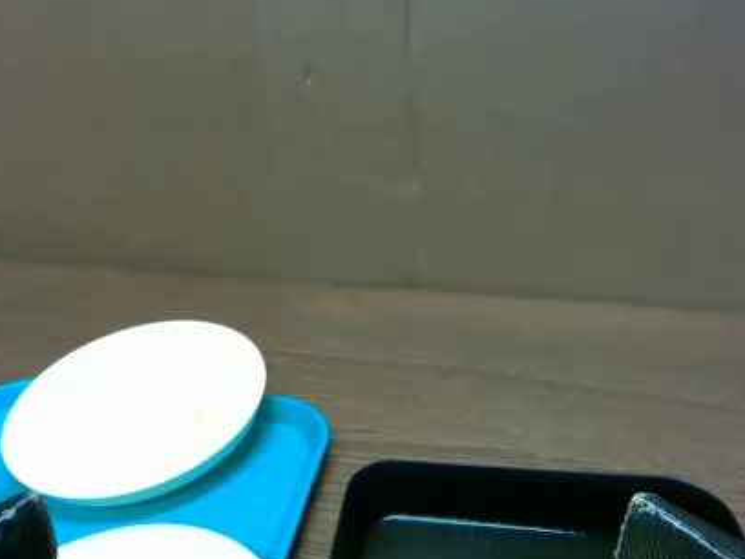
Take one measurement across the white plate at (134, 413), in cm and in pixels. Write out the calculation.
Physical size: about 17.8 cm
Opposite edges: (5, 457), (263, 371)
Apparent size = sqrt((263 - 5)^2 + (457 - 371)^2) = 272 px
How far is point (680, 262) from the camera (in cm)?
54.7
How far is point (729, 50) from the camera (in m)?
0.462
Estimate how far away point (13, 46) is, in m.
0.690
